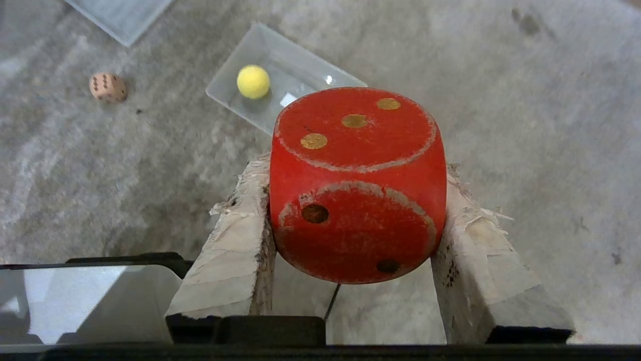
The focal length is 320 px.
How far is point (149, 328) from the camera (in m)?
0.393
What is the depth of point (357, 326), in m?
0.617
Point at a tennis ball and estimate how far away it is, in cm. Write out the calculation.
Location: (252, 80)
Opposite edges: (253, 64), (253, 99)
Size in the image = 99 − 64 = 35 px
Real size ≈ 6.8 cm
Depth = focal length × real size / size in the image = 320 × 6.8 / 35 = 62.2 cm
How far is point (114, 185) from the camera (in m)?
0.692
